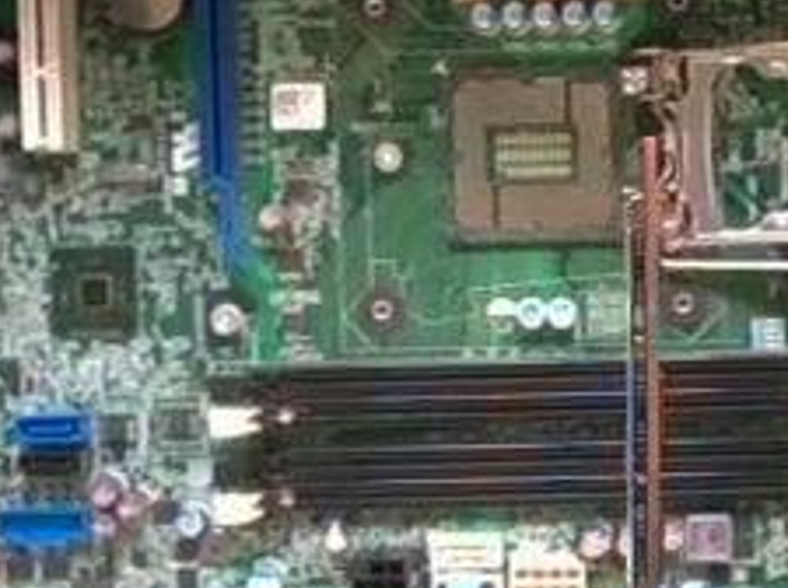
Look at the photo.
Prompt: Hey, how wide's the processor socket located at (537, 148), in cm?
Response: 4.1 cm

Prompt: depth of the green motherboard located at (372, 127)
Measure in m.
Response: 0.345 m

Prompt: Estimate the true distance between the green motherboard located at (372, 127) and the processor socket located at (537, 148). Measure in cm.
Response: 4.1 cm

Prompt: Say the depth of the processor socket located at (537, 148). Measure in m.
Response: 0.344 m

